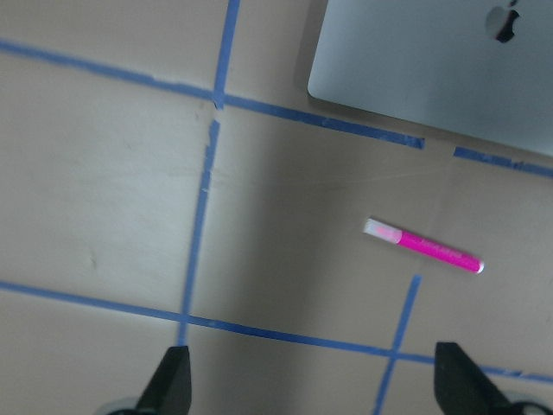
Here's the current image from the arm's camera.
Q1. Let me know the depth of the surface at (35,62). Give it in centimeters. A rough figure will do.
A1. 37 centimeters

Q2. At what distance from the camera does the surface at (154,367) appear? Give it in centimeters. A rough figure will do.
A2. 46 centimeters

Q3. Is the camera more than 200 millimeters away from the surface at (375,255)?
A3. Yep

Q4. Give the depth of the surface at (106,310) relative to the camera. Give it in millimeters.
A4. 443 millimeters

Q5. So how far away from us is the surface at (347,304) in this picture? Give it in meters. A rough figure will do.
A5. 0.44 meters

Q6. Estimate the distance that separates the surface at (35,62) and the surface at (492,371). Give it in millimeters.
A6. 586 millimeters

